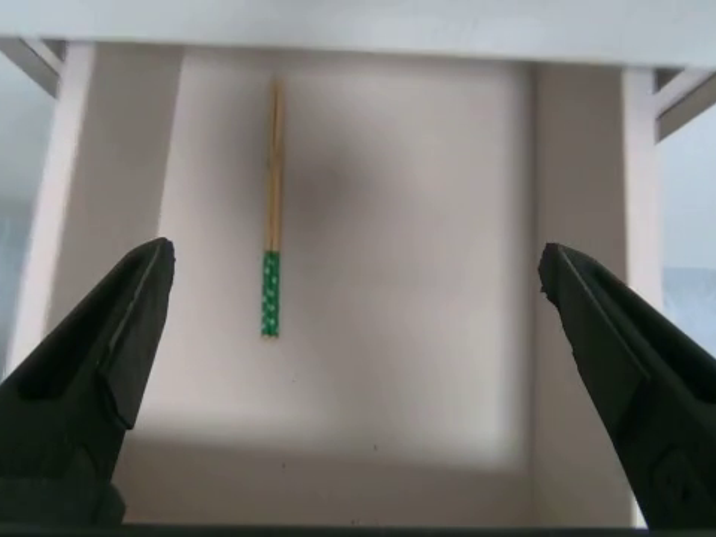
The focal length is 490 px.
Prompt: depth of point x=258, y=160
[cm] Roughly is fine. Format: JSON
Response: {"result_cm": 40}

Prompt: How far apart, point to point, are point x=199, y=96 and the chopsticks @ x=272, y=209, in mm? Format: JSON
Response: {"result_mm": 112}

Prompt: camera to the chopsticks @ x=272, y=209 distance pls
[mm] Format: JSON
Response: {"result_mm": 388}

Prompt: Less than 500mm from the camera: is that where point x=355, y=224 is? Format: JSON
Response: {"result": true}

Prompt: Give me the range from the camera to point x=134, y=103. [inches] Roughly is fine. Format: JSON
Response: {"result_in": 12}

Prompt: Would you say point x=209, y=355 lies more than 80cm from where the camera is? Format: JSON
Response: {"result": false}

